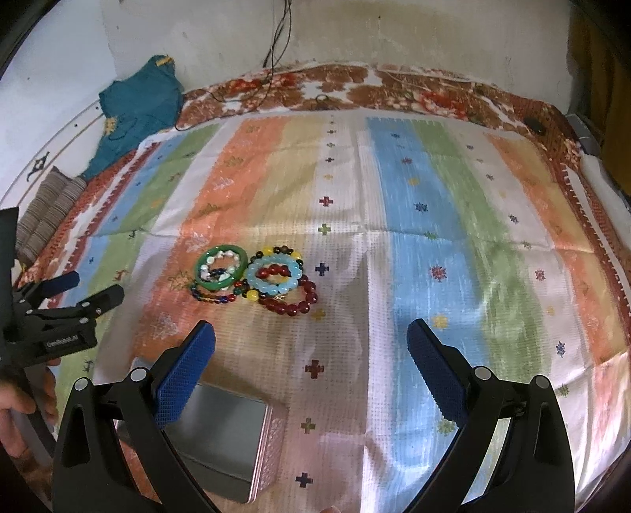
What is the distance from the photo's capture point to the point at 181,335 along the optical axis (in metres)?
0.248

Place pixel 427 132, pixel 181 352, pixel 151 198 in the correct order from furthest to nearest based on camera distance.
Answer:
pixel 427 132 > pixel 151 198 > pixel 181 352

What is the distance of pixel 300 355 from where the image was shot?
22.9cm

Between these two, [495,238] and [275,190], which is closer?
[495,238]

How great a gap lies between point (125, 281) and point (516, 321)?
55.3 cm

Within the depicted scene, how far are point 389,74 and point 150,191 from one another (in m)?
0.784

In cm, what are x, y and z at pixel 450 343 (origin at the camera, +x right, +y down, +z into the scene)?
(14.4, 9.1, 21.7)

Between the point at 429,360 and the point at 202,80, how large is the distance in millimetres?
1156

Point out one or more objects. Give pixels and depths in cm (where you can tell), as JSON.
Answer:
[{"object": "dark red bead bracelet", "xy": [292, 302]}, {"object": "green bangle", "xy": [222, 267]}, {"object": "dark multicolour bead strand", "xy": [215, 298]}, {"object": "light blue bead bracelet", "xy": [273, 273]}, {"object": "open metal tin", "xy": [225, 442], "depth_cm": 12.8}]

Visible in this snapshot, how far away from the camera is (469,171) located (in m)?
0.383

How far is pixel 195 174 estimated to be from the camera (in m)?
0.431

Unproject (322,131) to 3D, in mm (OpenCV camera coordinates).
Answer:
(16, -278, 481)

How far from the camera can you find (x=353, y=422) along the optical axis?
0.574ft

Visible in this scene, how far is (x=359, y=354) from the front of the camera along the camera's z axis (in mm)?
218

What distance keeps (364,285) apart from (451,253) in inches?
4.98

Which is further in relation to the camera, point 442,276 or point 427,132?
point 427,132

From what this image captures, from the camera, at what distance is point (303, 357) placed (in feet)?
0.746

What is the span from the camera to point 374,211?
326 millimetres
